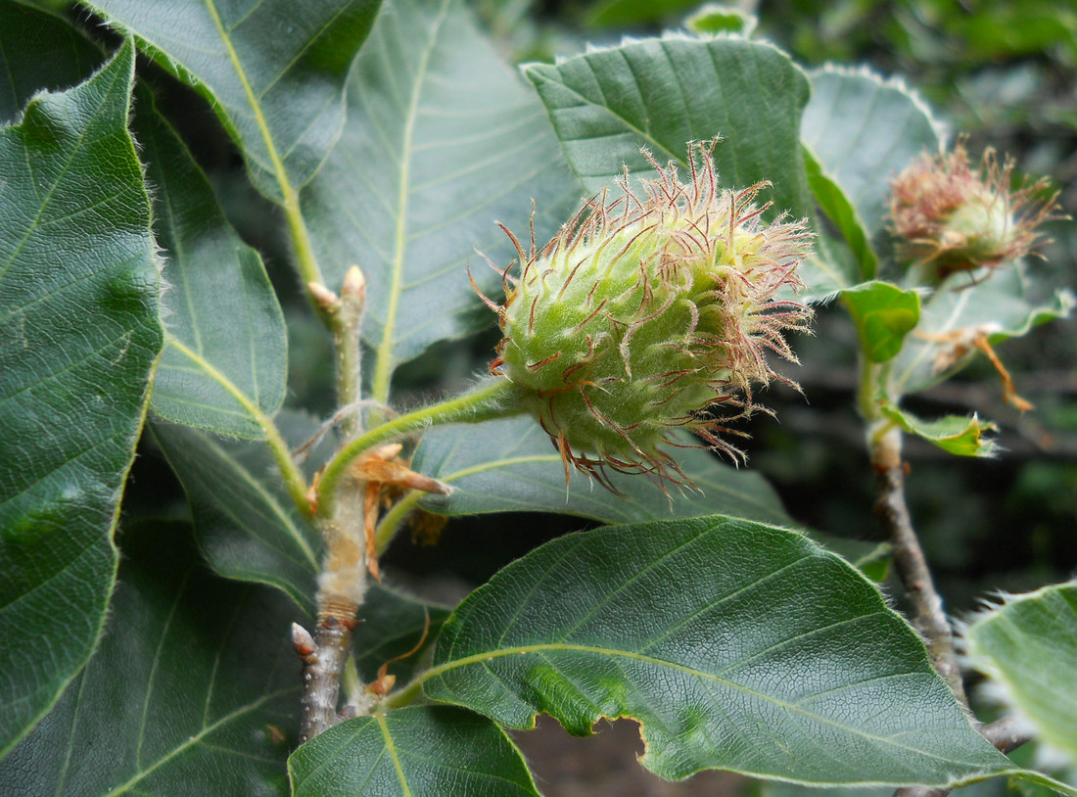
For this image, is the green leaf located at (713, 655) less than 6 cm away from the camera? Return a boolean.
false
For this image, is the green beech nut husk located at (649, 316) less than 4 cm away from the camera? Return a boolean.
false
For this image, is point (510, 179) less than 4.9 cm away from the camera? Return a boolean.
false
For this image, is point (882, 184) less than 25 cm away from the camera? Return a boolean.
true
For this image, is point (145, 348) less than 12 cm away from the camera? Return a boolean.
true
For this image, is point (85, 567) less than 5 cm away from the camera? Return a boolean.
false
